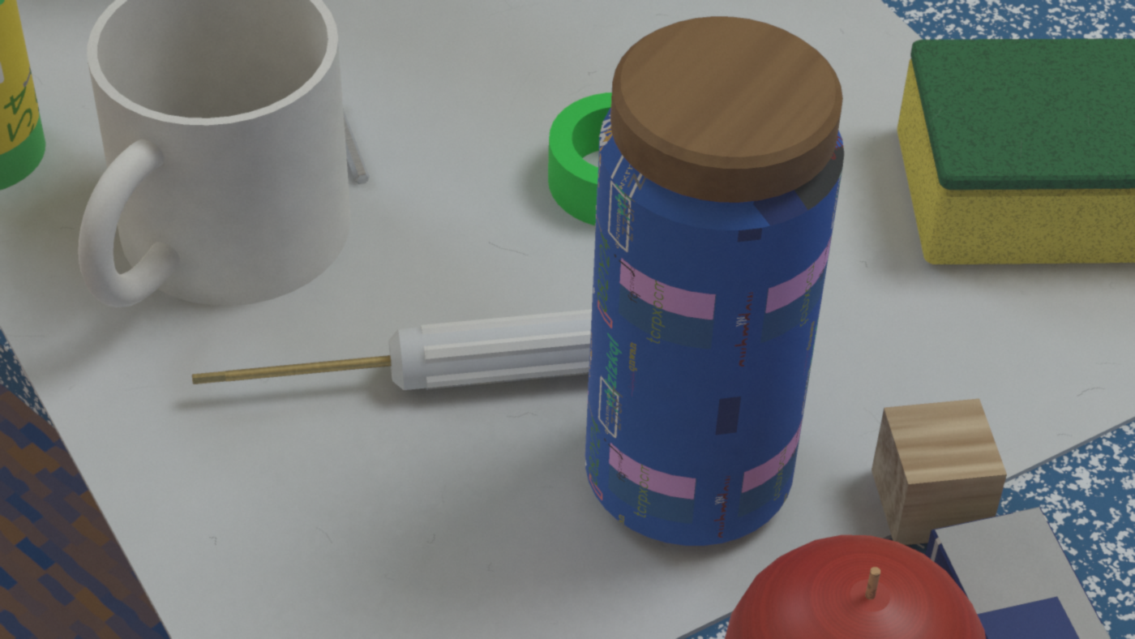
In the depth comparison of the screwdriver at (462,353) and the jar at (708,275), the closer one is the jar.
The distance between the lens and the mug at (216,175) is 63.8 centimetres.
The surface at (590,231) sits 70.6 centimetres from the camera.
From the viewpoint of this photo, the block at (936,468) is 60.3 centimetres away.
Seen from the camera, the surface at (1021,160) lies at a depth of 67.5 centimetres.
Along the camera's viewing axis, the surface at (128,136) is 63.7 centimetres out.
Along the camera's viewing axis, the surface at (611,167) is 53.1 centimetres out.
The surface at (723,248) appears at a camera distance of 52.3 centimetres.
